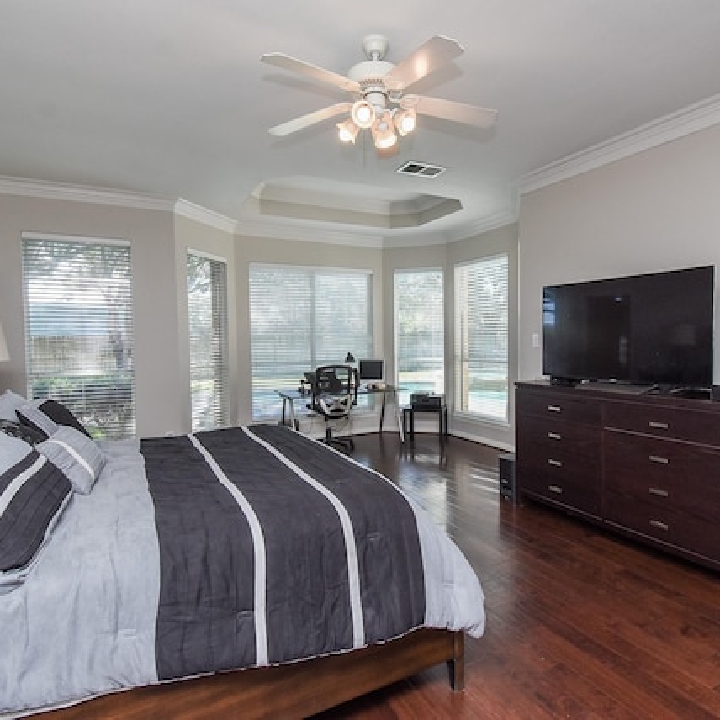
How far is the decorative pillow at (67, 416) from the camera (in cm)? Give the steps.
Opposite edges: (44, 400), (90, 437)
True size ≈ 32.6 cm
Size in pixels = sqrt((90 - 44)^2 + (437 - 400)^2) = 59 px
Focal length ≈ 510 px
Depth = focal length * true size / size in pixels = 510 * 32.6 / 59 = 281.8 cm
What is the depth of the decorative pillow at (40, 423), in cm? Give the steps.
Opposite edges: (23, 404), (51, 437)
True size ≈ 20.0 cm
Size in pixels = sqrt((51 - 23)^2 + (437 - 404)^2) = 43 px
Depth = focal length * true size / size in pixels = 510 * 20.0 / 43 = 237.2 cm
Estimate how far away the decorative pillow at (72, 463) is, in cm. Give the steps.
Opposite edges: (52, 433), (97, 481)
True size ≈ 26.6 cm
Size in pixels = sqrt((97 - 52)^2 + (481 - 433)^2) = 66 px
Depth = focal length * true size / size in pixels = 510 * 26.6 / 66 = 205.5 cm
